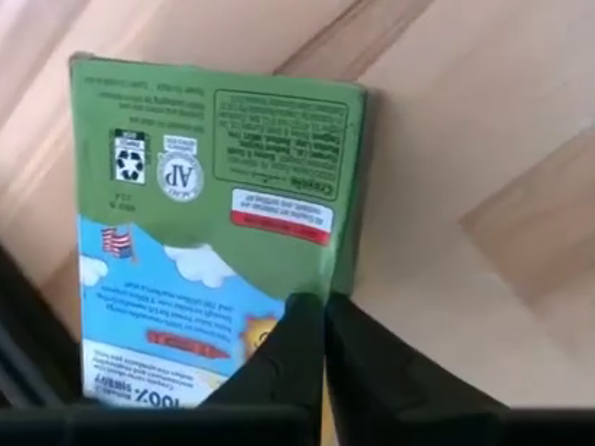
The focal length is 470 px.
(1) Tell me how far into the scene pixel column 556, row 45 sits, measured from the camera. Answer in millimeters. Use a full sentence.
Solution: The range from the camera to pixel column 556, row 45 is 100 millimeters.
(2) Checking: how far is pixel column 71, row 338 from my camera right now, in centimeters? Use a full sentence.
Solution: Along the camera's viewing axis, pixel column 71, row 338 is 16.1 centimeters out.
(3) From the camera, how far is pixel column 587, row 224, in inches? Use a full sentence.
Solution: Pixel column 587, row 224 sits 4.2 inches from the camera.
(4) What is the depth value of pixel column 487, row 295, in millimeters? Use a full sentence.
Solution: Relative to the camera, pixel column 487, row 295 sits at a depth of 116 millimeters.
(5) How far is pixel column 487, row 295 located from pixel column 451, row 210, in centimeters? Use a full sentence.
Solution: Pixel column 487, row 295 and pixel column 451, row 210 sit about 2.3 centimeters from each other.
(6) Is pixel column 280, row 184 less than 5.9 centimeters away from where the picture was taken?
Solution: no
